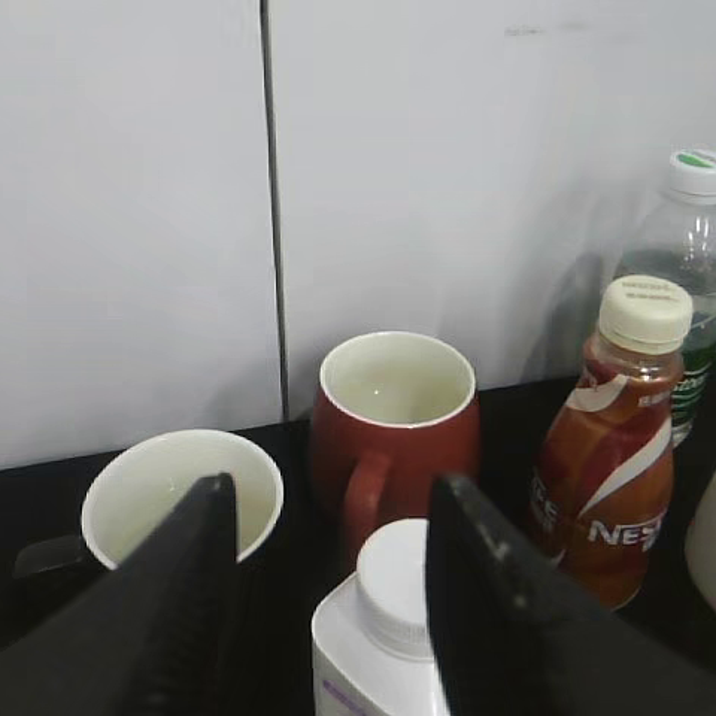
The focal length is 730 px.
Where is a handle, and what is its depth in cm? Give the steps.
Position in the image: (367, 481)
Endpoints: (350, 565), (373, 453)
Apparent span = √((373 - 350)² + (565 - 453)²) = 114 px
Physical span ≈ 5.0 cm
Distance = focal length · physical span / apparent span = 730 · 5.0 / 114 = 32.0 cm
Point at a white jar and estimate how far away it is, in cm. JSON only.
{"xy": [375, 667], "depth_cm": 22.1}
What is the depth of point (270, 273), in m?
0.404
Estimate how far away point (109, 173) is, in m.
0.355
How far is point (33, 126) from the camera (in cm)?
33.6
